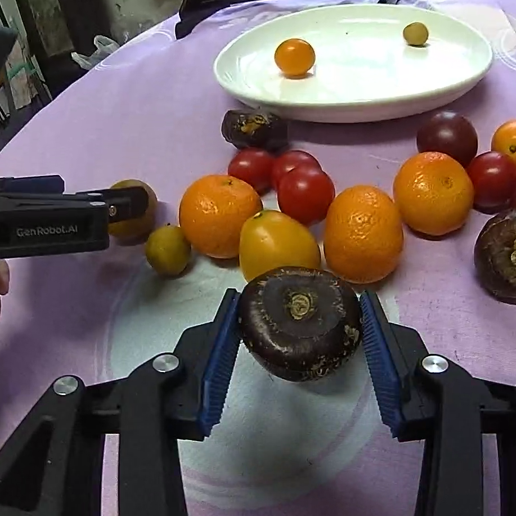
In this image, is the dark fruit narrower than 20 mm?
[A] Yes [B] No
B
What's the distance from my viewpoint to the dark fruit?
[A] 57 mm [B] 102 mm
B
